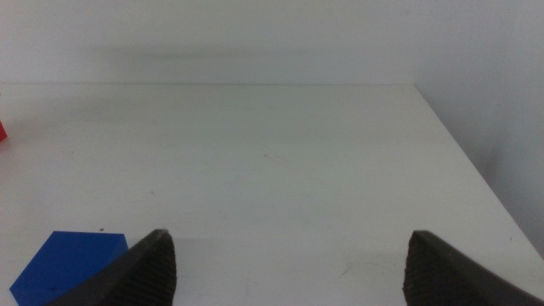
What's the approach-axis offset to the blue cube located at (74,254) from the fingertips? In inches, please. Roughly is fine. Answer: 4 in
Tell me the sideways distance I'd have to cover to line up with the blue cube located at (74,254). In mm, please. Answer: 132 mm to the left
